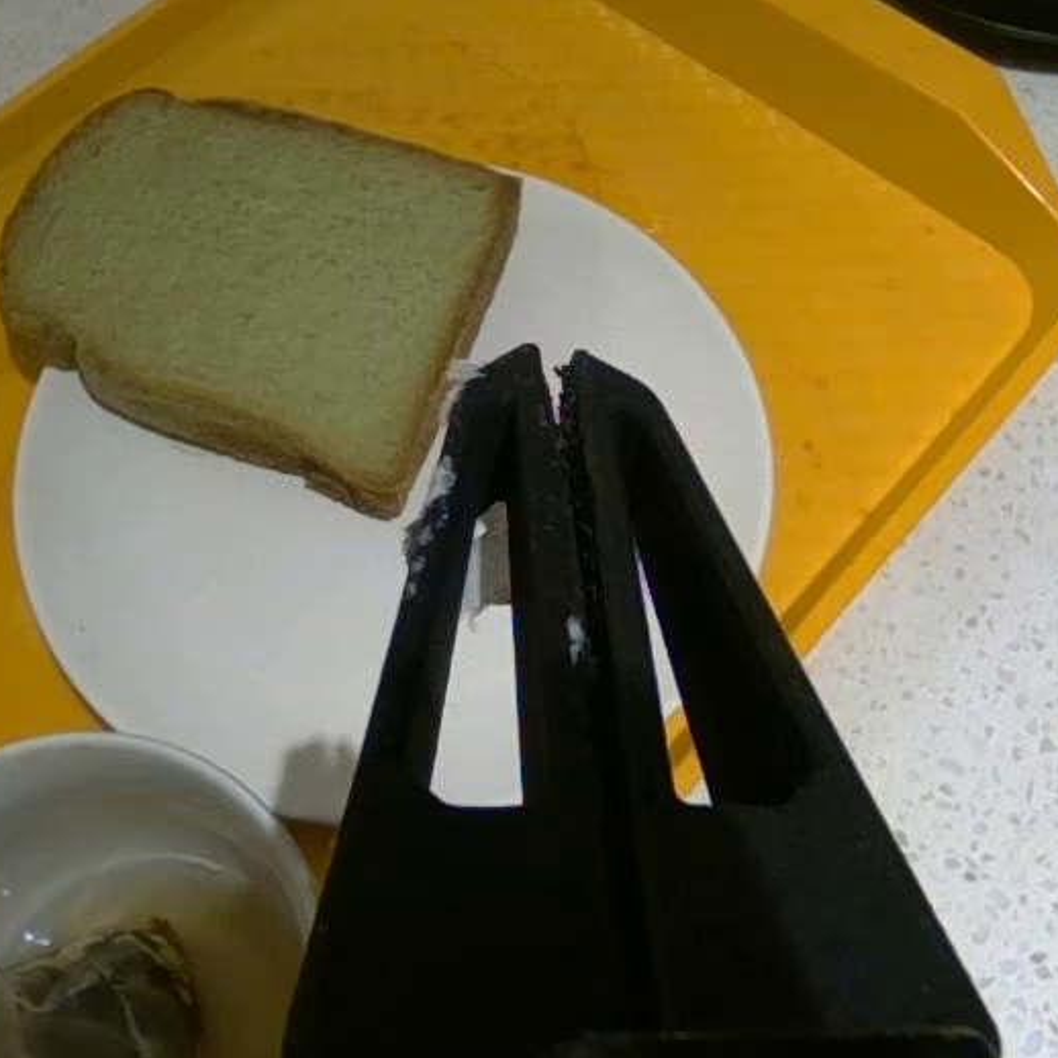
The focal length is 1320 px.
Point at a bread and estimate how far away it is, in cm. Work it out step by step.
Position in the image: (256, 286)
Opposite edges: (28, 185), (465, 355)
Size in the image = √((465 - 28)² + (355 - 185)²) = 469 px
True size ≈ 13.4 cm
Distance from the camera = focal length × true size / size in the image = 1320 × 13.4 / 469 = 37.7 cm
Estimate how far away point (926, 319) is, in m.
0.404
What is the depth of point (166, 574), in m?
0.352
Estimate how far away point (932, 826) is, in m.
0.332
